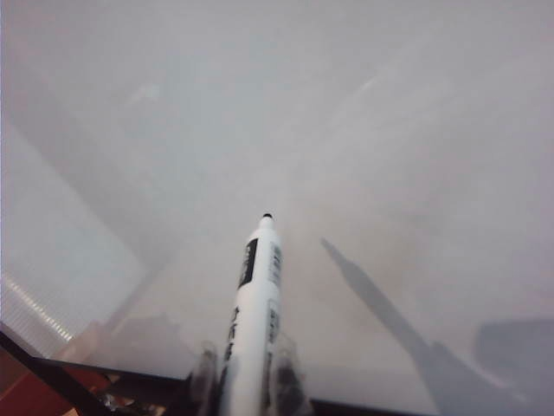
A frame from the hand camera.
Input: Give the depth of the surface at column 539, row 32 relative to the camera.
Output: 12.7 centimetres or so.
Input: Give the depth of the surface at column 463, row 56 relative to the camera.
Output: 14.1 centimetres or so.
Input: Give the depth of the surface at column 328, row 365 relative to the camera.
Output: 31.8 centimetres or so.
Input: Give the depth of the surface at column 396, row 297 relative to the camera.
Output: 23.4 centimetres or so.
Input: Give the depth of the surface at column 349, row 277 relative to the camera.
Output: 24.2 centimetres or so.
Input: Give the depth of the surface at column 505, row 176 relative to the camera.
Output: 16.0 centimetres or so.
